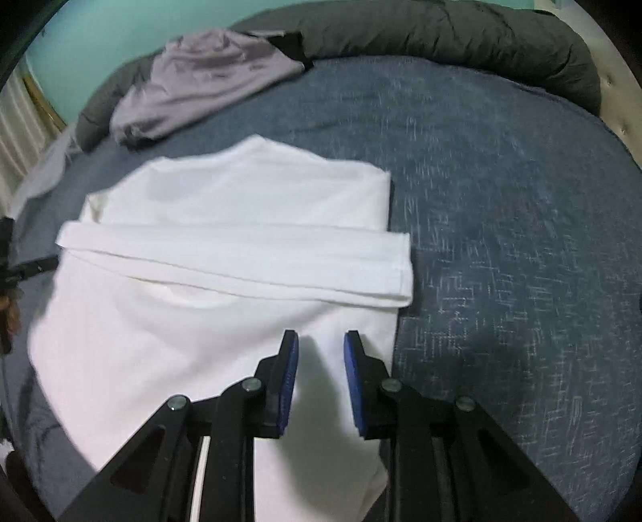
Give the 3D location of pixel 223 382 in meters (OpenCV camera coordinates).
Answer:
(-0.057, 0.064, 0.129)

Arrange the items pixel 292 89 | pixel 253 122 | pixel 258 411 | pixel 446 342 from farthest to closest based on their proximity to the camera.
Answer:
pixel 292 89 → pixel 253 122 → pixel 446 342 → pixel 258 411

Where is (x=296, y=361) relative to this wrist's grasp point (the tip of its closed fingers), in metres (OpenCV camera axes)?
(-0.012, 0.004, -0.019)

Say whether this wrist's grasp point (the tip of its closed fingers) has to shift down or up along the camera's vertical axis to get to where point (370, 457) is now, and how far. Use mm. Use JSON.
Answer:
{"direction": "down", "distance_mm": 56}

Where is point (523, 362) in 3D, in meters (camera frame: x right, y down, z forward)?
(0.123, 0.053, 0.105)

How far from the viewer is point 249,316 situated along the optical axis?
14.4 cm

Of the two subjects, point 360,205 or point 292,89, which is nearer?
point 360,205

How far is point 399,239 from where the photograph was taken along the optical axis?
0.477ft

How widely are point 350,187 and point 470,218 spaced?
0.095m

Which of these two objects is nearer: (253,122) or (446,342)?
(446,342)

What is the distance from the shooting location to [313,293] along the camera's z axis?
142mm

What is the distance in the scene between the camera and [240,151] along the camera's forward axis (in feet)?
0.775

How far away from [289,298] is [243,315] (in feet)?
0.102

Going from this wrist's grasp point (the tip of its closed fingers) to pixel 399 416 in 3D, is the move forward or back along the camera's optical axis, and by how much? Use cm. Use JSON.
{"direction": "back", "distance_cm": 6.7}

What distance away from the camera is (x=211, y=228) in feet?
0.614

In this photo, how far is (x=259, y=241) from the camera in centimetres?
16.8

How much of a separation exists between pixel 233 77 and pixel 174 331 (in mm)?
496

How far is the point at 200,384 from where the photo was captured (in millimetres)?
131

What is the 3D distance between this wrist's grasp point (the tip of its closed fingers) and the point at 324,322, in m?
0.011

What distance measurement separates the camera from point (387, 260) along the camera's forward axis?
0.140 m

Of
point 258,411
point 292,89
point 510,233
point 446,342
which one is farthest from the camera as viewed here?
point 292,89

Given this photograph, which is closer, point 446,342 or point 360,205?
point 446,342

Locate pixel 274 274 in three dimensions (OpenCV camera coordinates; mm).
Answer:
(-29, 0, 154)

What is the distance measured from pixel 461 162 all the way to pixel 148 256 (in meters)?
0.307

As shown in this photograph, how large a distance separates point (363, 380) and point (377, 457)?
57mm

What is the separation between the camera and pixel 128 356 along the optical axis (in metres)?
0.142

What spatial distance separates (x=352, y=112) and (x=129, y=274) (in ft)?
1.007
